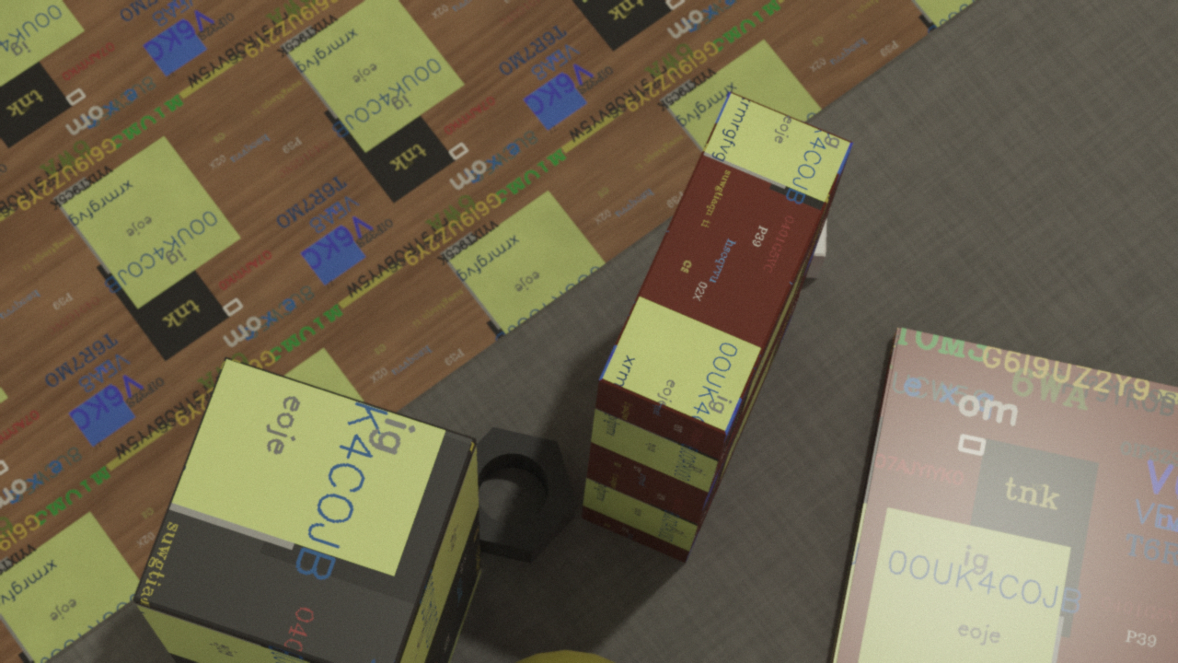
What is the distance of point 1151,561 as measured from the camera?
914mm

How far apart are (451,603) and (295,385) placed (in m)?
0.122

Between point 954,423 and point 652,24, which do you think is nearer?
point 954,423

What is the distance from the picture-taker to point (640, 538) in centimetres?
91.4

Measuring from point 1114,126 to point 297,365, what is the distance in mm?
790

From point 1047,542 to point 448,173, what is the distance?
2.765 feet

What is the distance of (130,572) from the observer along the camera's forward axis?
5.332ft

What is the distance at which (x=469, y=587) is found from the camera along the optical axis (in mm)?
889

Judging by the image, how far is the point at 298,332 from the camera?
5.482 feet

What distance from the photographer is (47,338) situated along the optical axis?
1.665 meters

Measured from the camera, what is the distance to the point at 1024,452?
0.923 metres

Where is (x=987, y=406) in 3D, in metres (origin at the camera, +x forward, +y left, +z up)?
(0.927, -0.136, -0.026)

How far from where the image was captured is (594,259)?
1.690m

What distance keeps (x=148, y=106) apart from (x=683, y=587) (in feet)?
2.888

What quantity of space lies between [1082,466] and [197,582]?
1.102 ft

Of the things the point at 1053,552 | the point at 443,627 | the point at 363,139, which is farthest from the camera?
the point at 363,139

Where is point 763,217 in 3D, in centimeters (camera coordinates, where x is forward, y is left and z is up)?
(77.0, -5.0, 3.2)

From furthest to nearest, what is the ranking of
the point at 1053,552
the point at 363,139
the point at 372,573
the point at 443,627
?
the point at 363,139, the point at 1053,552, the point at 443,627, the point at 372,573

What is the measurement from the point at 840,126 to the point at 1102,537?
173 millimetres

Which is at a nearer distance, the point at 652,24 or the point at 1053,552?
the point at 1053,552

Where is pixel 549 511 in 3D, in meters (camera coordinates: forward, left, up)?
(0.904, 0.013, -0.060)

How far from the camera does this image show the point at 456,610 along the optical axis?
0.868 metres
